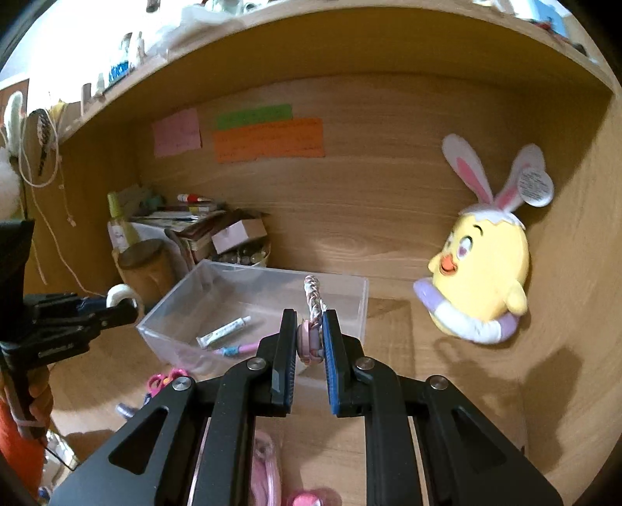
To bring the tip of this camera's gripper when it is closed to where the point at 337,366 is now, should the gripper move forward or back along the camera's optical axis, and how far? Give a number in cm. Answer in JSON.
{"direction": "back", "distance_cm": 5.5}

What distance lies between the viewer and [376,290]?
397mm

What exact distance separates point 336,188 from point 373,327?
222mm

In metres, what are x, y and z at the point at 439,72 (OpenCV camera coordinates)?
(0.183, -0.256, 0.218)

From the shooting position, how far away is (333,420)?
21.1 cm

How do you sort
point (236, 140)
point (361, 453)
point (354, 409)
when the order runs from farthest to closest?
point (236, 140), point (361, 453), point (354, 409)

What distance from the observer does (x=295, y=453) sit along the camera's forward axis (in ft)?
0.589

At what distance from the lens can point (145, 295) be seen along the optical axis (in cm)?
32.8

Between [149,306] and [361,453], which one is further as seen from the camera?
[149,306]

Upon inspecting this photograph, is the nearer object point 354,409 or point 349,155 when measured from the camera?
point 354,409

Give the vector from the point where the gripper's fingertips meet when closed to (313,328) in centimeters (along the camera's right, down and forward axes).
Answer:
(0.2, -0.3, -1.8)

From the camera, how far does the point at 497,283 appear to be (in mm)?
202

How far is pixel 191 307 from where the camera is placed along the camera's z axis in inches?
13.14

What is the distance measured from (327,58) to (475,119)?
22.7 centimetres

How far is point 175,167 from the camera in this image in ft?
1.422

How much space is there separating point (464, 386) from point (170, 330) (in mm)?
395

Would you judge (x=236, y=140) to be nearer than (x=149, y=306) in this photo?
No

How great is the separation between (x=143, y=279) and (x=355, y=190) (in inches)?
14.37

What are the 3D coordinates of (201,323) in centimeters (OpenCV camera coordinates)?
(-16.6, 10.3, 34.5)

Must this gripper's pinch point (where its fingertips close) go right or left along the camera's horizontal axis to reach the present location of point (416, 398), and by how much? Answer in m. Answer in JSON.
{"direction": "right", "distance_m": 0.034}

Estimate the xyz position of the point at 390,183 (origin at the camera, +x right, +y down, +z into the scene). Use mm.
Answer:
(130, -115, 340)

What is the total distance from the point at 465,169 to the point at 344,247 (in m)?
0.243

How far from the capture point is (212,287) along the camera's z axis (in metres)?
0.384

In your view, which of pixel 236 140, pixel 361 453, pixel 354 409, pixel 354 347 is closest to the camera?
pixel 354 409

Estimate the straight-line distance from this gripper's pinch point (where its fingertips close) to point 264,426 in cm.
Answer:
16.9

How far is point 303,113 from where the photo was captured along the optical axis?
0.323 meters

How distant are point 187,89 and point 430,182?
403 millimetres
